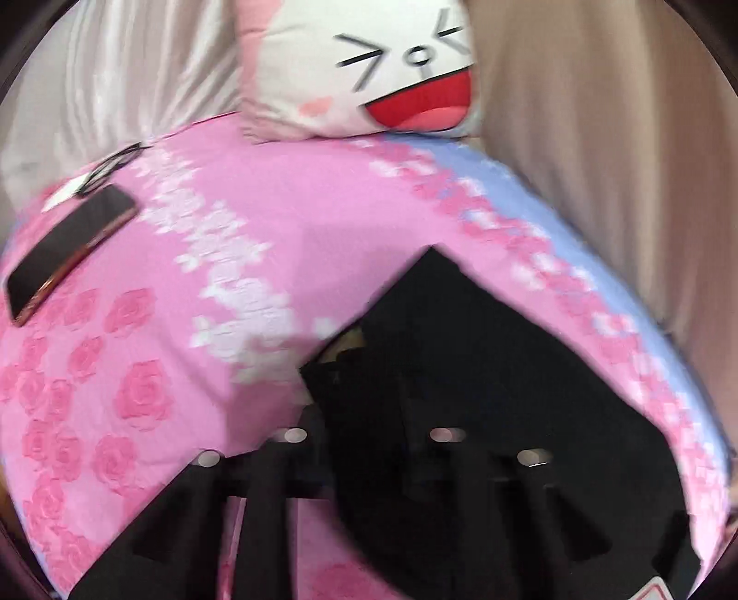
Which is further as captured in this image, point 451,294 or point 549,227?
point 549,227

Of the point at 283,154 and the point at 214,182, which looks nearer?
the point at 214,182

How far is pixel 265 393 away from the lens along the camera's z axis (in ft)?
0.421

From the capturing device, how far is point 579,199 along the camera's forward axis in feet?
1.005

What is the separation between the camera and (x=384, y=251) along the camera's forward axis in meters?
0.210

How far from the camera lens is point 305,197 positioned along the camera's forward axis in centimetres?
22.9

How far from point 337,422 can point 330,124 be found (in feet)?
1.089

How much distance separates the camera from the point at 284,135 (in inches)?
11.53

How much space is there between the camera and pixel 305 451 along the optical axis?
7.7 cm

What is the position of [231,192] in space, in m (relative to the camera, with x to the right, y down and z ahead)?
(-0.121, -0.102, 0.213)

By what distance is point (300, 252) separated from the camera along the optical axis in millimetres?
188

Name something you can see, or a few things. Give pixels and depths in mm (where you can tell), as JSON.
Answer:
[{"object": "phone", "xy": [69, 249]}, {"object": "pink rose-print bed cover", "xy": [185, 323], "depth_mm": 136}, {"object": "cartoon-face cushion", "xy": [383, 69], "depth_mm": 246}]

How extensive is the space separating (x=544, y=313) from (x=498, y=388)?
0.423ft

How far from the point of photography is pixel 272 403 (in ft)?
0.416

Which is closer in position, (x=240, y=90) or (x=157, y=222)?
(x=157, y=222)

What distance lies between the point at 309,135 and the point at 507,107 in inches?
11.43

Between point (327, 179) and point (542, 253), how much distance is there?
251 millimetres

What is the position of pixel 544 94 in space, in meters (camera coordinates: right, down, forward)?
(0.235, -0.290, 0.247)
